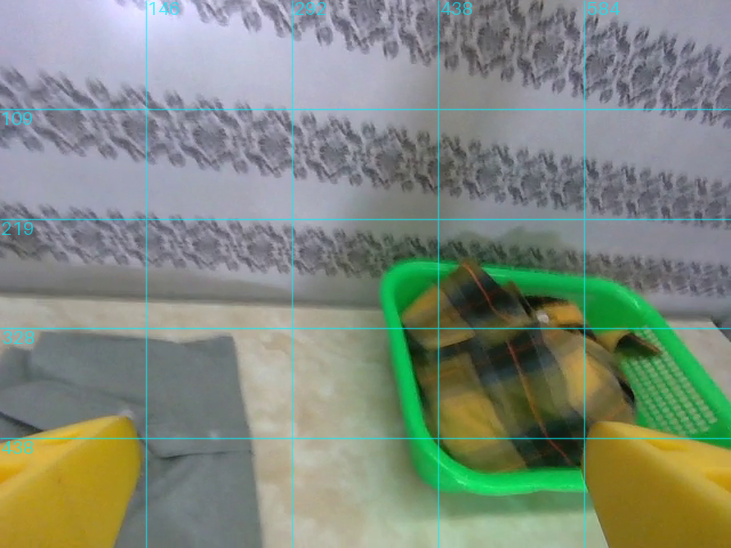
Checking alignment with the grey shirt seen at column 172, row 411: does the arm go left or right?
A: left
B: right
A
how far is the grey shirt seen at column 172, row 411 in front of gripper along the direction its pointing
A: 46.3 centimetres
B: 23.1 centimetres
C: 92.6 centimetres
B
